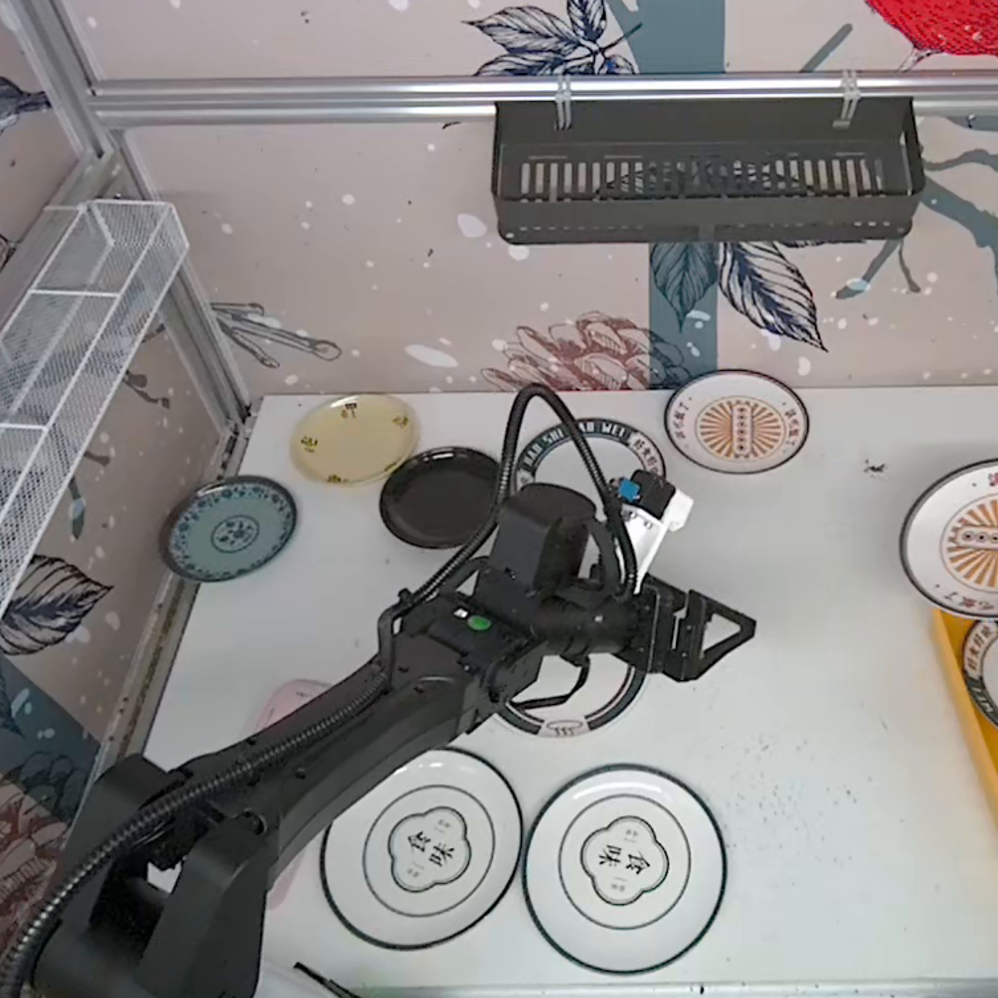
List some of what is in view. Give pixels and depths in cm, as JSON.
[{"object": "yellow small plate", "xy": [341, 438], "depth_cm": 118.6}, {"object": "black hanging wire basket", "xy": [561, 172], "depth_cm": 95.5}]
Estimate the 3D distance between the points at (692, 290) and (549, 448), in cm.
25.7
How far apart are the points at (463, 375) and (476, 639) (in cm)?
67.7
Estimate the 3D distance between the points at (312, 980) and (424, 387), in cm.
75.0
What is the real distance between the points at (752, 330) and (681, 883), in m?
0.657
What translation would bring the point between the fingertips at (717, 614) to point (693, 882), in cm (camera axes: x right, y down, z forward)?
-1.8, 24.0, 3.6
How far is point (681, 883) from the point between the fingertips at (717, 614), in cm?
24.3
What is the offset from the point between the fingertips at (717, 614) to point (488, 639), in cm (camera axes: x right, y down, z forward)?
-16.3, -0.9, -18.2
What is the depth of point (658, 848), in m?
0.863
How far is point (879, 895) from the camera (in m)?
0.842
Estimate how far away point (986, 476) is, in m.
0.929
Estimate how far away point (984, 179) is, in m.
1.041
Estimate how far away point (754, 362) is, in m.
1.234
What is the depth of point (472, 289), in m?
1.141
